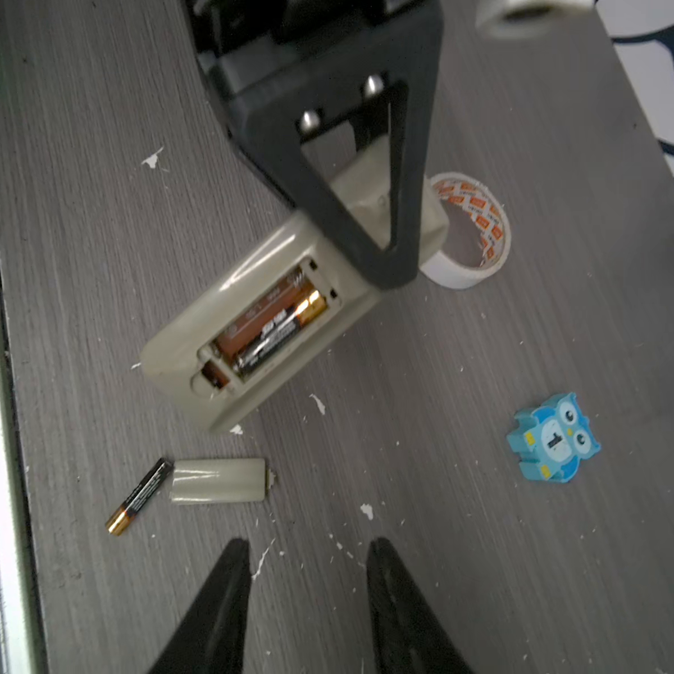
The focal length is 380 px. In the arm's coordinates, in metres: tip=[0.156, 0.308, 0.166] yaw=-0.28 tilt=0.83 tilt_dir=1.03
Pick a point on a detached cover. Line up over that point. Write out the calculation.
Detached cover: at (218, 482)
Going straight down, the gripper lands at: (239, 509)
Gap right in the picture ≈ -0.015 m
Gap up in the picture ≈ 0.015 m
Picture right, in the arm's axes = (cos(yaw), sin(yaw)) = (cos(-0.28), sin(-0.28)) = (0.961, -0.276)
Picture up, in the arm's axes = (-sin(yaw), cos(yaw)) = (0.276, 0.961)
Move = gap right × picture right + gap up × picture up = -0.015 × (0.961, -0.276) + 0.015 × (0.276, 0.961) = (-0.010, 0.019) m
Target = tip + move = (0.156, 0.308) + (-0.010, 0.019) = (0.146, 0.327) m
Distance to move = √((-0.010)² + 0.019²) = 0.021 m
Lined up before moving (within 0.02 m)? 0.021 ≥ 0.02, so no
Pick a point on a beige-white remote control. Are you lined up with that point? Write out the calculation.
Beige-white remote control: at (292, 350)
Going straight down, the gripper lands at: (239, 509)
Gap right in the picture ≈ 0.005 m
Gap up in the picture ≈ 0.063 m
Picture right, in the arm's axes = (cos(yaw), sin(yaw)) = (cos(-0.28), sin(-0.28)) = (0.961, -0.276)
Picture up, in the arm's axes = (-sin(yaw), cos(yaw)) = (0.276, 0.961)
Move = gap right × picture right + gap up × picture up = 0.005 × (0.961, -0.276) + 0.063 × (0.276, 0.961) = (0.022, 0.059) m
Target = tip + move = (0.156, 0.308) + (0.022, 0.059) = (0.178, 0.367) m
Distance to move = √(0.022² + 0.059²) = 0.063 m
Lined up (within 0.02 m)? 0.063 ≥ 0.02, so no
